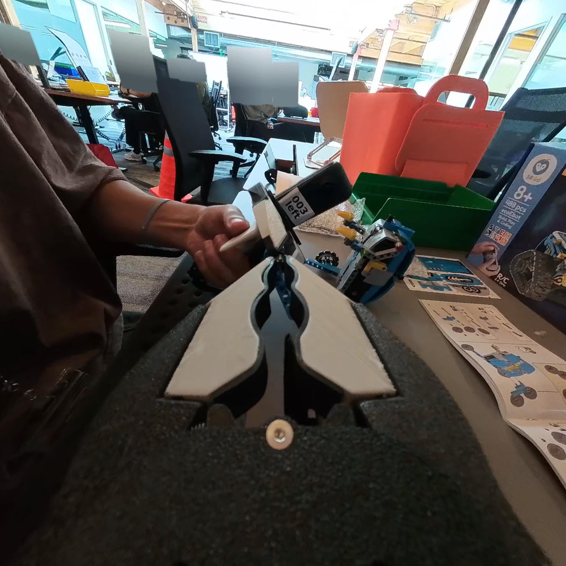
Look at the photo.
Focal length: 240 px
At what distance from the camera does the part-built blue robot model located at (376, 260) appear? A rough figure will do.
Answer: Close to 29 centimeters.
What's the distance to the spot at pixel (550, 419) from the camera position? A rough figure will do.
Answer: About 25 centimeters from the camera.
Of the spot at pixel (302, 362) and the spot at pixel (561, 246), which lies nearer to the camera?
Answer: The spot at pixel (302, 362) is nearer.
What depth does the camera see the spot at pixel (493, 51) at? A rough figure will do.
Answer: 202 centimeters.
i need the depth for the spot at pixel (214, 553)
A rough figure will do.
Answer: The depth is 4 centimeters.
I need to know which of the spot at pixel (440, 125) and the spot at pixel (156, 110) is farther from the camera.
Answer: The spot at pixel (156, 110) is more distant.
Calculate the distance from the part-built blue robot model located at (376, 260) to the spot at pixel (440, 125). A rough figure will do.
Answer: approx 53 centimeters
